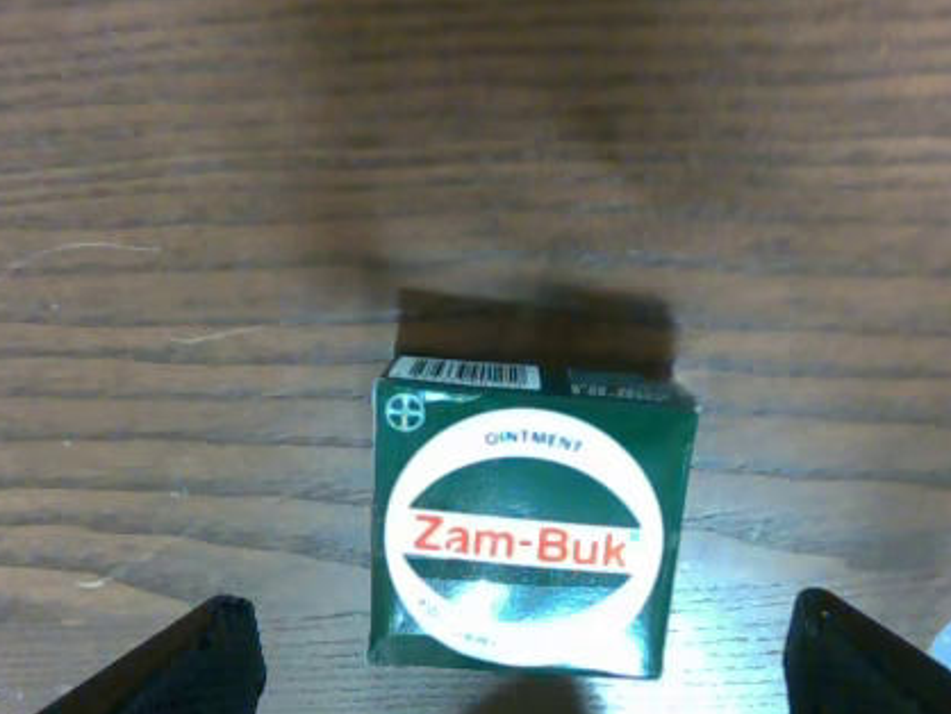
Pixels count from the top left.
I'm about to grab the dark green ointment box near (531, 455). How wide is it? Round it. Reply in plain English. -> Something like 6 cm.
